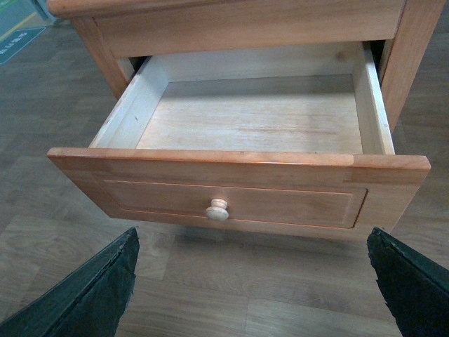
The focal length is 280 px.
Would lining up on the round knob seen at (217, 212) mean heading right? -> no
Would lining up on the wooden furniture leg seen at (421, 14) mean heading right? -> yes
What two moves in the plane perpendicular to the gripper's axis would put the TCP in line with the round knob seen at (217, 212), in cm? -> left: 1.6 cm, down: 11.7 cm
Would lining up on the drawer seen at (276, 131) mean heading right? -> yes
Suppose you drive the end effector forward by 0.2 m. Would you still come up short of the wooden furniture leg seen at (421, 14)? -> yes
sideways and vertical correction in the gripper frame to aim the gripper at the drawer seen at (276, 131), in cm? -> right: 6.8 cm, down: 8.6 cm
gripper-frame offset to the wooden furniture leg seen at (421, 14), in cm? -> right: 20.3 cm, up: 6.7 cm, forward: 26.8 cm
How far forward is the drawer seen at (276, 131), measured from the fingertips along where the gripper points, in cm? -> 31.3 cm
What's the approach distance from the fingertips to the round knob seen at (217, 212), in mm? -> 160 mm
